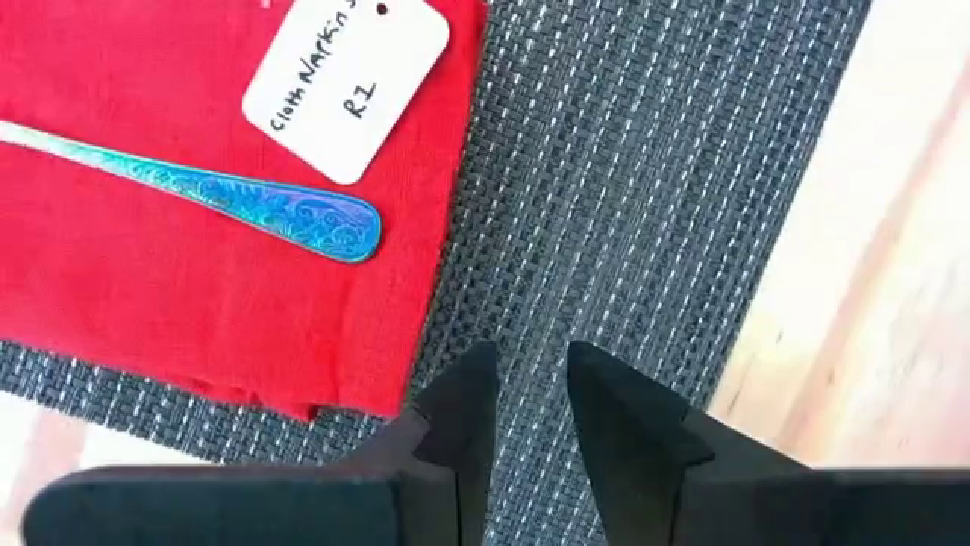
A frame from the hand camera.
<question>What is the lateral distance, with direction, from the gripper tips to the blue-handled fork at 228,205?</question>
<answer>Seen from the wrist camera, the blue-handled fork at 228,205 is offset from the fingertips by 8.0 centimetres to the left.</answer>
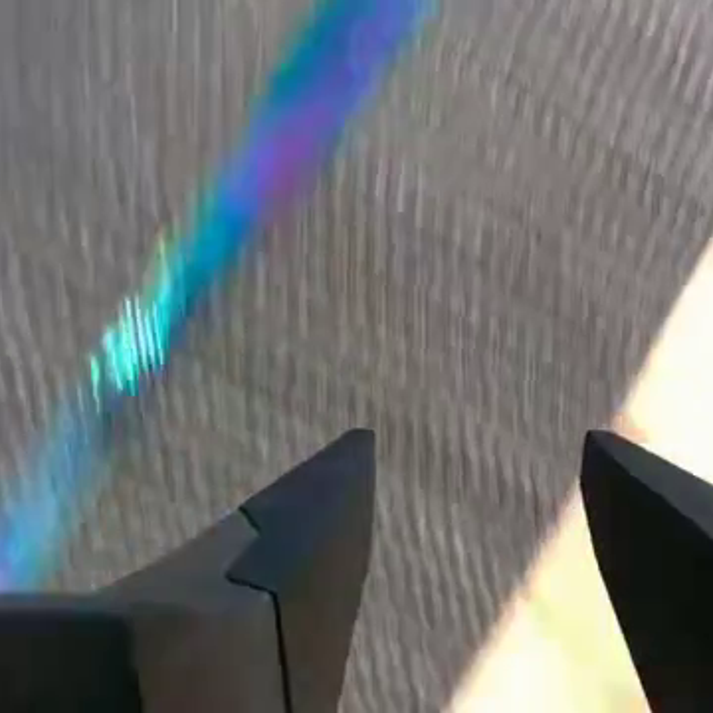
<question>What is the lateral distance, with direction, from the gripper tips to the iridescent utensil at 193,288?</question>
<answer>Seen from the wrist camera, the iridescent utensil at 193,288 is offset from the fingertips by 6.8 centimetres to the left.</answer>
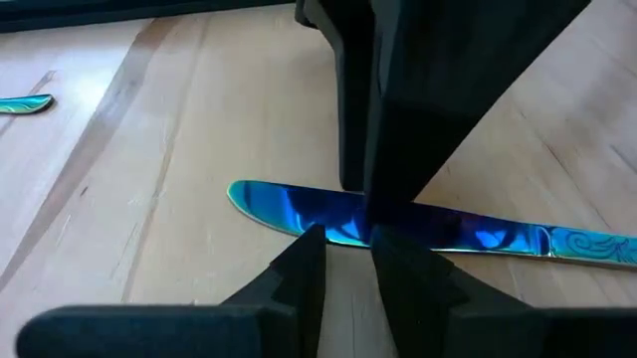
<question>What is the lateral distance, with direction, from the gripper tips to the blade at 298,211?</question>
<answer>Seen from the wrist camera, the blade at 298,211 is offset from the fingertips by 1.9 centimetres to the left.</answer>
